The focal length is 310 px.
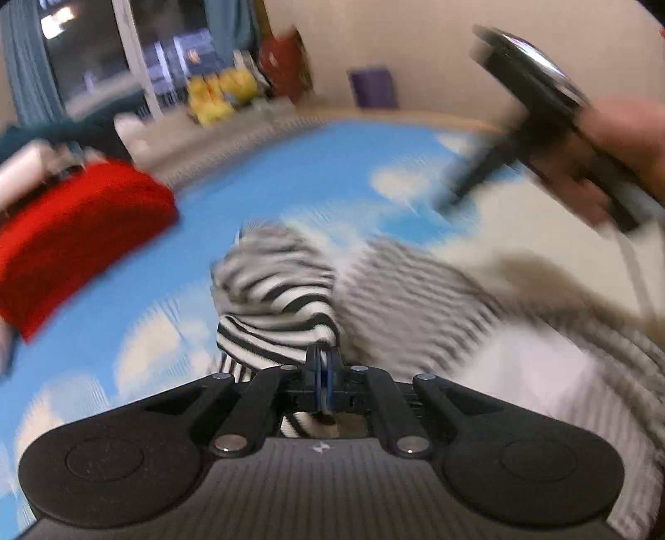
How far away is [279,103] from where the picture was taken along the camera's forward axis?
1.272 m

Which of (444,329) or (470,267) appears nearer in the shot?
(444,329)

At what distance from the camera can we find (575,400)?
19.7 centimetres

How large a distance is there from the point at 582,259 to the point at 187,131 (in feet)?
4.669

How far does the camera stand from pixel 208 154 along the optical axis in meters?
1.155

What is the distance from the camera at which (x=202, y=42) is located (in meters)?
1.501

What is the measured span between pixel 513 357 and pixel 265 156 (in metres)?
0.971

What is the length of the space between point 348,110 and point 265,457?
53.91 inches

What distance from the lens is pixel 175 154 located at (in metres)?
1.063

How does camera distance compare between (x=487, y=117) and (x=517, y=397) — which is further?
(x=487, y=117)

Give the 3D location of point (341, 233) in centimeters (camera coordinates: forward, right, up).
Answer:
(53.0, 2.8, 7.4)

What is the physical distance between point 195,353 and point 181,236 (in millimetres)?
395

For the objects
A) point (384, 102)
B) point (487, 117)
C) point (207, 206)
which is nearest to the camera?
point (207, 206)

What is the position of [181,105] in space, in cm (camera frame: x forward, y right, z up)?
(166.1, -95.9, 114.3)

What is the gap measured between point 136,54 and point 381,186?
189.4cm

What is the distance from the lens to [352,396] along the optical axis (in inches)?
3.90

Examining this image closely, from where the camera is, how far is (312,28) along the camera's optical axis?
1.133 metres

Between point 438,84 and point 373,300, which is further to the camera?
point 438,84

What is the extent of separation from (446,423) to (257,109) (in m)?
1.447

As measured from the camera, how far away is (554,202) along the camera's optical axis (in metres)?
0.479

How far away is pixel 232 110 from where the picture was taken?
117.2 cm

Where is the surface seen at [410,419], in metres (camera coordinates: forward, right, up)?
(0.068, 0.021, -0.035)

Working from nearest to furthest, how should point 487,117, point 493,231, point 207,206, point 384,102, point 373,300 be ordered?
point 373,300 < point 493,231 < point 207,206 < point 487,117 < point 384,102
